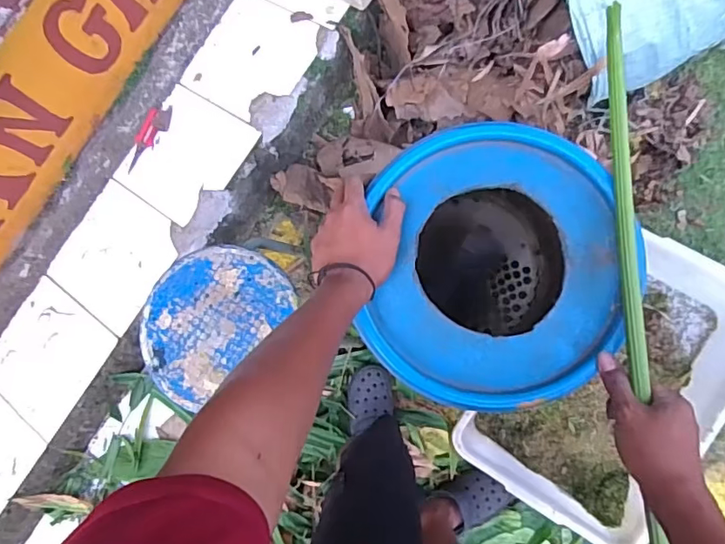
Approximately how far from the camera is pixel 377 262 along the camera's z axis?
0.573 metres

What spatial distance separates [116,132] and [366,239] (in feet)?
3.700

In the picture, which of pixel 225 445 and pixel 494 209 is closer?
pixel 225 445

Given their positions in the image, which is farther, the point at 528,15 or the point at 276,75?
the point at 276,75

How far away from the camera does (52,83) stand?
120.0cm

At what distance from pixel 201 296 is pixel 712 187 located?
1236 mm

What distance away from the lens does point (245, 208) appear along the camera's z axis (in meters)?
1.380

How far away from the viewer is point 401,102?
1.320m

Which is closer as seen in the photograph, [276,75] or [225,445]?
[225,445]

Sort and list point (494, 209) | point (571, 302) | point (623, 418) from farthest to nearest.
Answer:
point (494, 209) → point (571, 302) → point (623, 418)

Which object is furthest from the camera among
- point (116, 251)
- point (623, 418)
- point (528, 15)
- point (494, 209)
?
point (116, 251)

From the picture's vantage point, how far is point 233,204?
4.394 ft

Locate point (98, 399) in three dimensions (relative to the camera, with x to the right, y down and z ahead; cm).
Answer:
(-67.6, 32.4, 131.0)

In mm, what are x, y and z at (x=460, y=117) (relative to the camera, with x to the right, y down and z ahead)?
(221, -357, 1264)

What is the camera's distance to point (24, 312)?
53.33 inches

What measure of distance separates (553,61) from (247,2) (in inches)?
32.55

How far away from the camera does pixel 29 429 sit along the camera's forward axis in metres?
1.293

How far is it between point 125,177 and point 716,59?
1533 mm

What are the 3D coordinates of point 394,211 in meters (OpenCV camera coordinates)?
(0.032, -0.066, 0.588)

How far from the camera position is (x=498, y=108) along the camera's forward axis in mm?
1225

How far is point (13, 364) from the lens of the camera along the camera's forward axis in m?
1.340

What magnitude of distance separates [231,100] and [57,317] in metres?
0.733

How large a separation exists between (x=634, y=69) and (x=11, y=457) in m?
1.722
